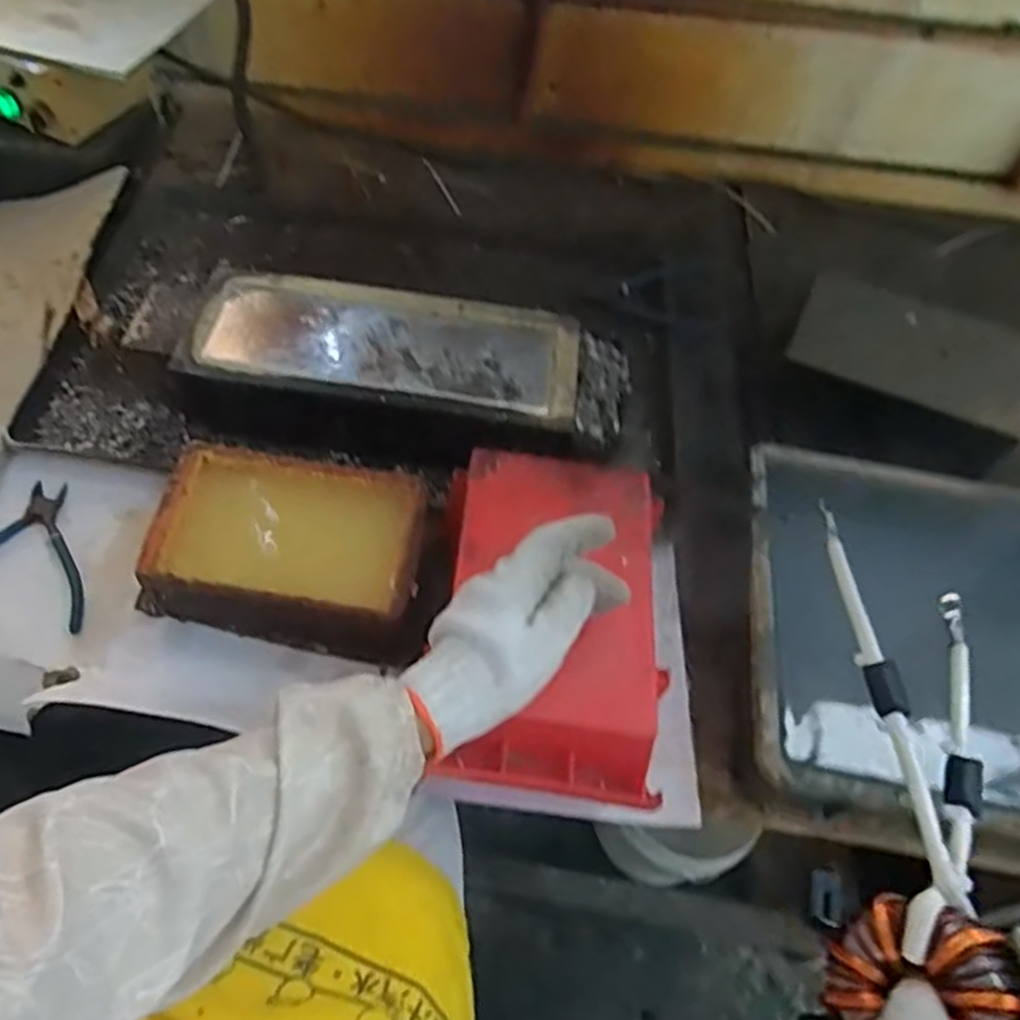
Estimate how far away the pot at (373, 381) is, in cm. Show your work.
Opposite edges: (181, 342), (626, 404)
Real span ≈ 41.4 cm
Apparent span = sqrt((626 - 181)^2 + (404 - 342)^2) = 449 px
Focal length ≈ 810 px
Distance = focal length * real span / apparent span = 810 * 41.4 / 449 = 74.7 cm
